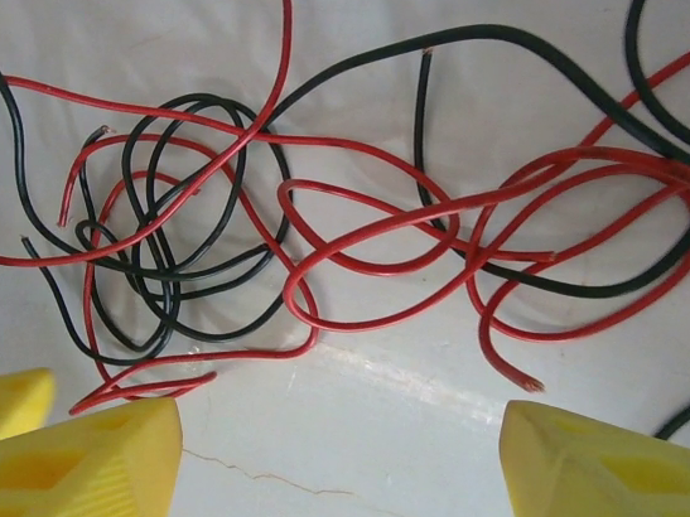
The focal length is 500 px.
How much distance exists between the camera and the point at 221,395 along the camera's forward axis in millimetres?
225

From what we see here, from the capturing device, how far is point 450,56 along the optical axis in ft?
0.542

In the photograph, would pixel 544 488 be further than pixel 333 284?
No

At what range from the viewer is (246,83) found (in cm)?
19.8

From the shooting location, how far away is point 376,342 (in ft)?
0.626

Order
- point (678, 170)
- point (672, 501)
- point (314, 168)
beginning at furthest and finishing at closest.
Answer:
point (314, 168), point (678, 170), point (672, 501)

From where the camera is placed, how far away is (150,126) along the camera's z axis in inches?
8.68

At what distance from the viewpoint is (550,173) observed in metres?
0.155

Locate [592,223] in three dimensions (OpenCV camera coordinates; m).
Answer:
(0.077, -0.011, 0.156)

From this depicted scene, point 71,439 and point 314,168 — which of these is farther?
point 314,168

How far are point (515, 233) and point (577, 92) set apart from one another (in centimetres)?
4.7

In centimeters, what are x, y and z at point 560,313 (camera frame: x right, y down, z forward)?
(7.0, 1.8, 16.3)

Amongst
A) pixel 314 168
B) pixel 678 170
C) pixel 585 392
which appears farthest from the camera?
pixel 314 168

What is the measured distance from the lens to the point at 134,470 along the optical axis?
0.250ft

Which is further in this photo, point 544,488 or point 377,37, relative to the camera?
point 377,37

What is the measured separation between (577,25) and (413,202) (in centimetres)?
7.4

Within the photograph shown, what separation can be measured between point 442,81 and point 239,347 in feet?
0.448

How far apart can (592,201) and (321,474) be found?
149 millimetres

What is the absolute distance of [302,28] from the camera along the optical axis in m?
0.185

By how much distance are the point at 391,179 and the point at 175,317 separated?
11.7 cm

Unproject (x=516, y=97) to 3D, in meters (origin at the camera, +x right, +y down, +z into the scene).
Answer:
(0.055, -0.052, 0.159)

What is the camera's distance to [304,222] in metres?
0.179

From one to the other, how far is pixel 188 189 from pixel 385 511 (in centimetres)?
14.9
